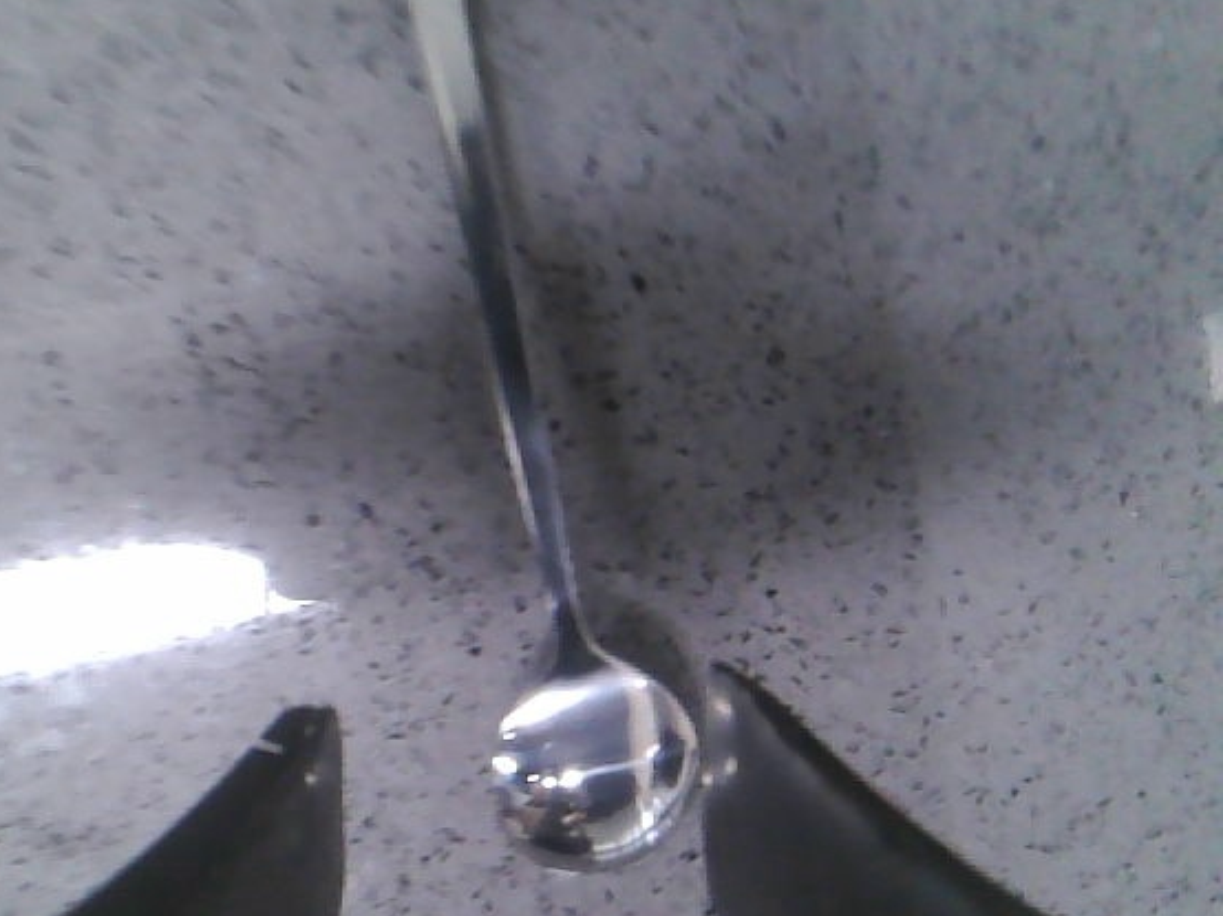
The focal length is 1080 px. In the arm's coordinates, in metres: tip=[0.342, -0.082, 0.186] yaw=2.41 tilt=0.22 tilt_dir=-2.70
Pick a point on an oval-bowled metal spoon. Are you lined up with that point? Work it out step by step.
Oval-bowled metal spoon: at (597, 742)
Going straight down, the gripper lands at: (495, 602)
Error right in the picture ≈ 0.017 m
Error up in the picture ≈ -0.026 m
Picture right, in the arm's axes = (cos(yaw), sin(yaw)) = (cos(2.41), sin(2.41)) = (-0.744, 0.668)
Picture up, in the arm's axes = (-sin(yaw), cos(yaw)) = (-0.668, -0.744)
Move = error right × picture right + error up × picture up = 0.017 × (-0.744, 0.668) + (-0.026) × (-0.668, -0.744) = (0.005, 0.031) m
New position = tip + move = (0.342, -0.082) + (0.005, 0.031) = (0.347, -0.051) m
Length of the move = √(0.005² + 0.031²) = 0.031 m
Lined up (within 0.02 m)? 0.031 ≥ 0.02, so no
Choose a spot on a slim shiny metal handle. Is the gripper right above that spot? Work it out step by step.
Slim shiny metal handle: at (524, 442)
Going straight down, the gripper lands at: (495, 602)
Error right in the picture ≈ 0.006 m
Error up in the picture ≈ 0.028 m
Picture right, in the arm's axes = (cos(yaw), sin(yaw)) = (cos(2.41), sin(2.41)) = (-0.744, 0.668)
Picture up, in the arm's axes = (-sin(yaw), cos(yaw)) = (-0.668, -0.744)
Move = error right × picture right + error up × picture up = 0.006 × (-0.744, 0.668) + 0.028 × (-0.668, -0.744) = (-0.023, -0.017) m
New position = tip + move = (0.342, -0.082) + (-0.023, -0.017) = (0.319, -0.099) m
Length of the move = √((-0.023)² + (-0.017)²) = 0.029 m
Lined up (within 0.02 m)? 0.029 ≥ 0.02, so no
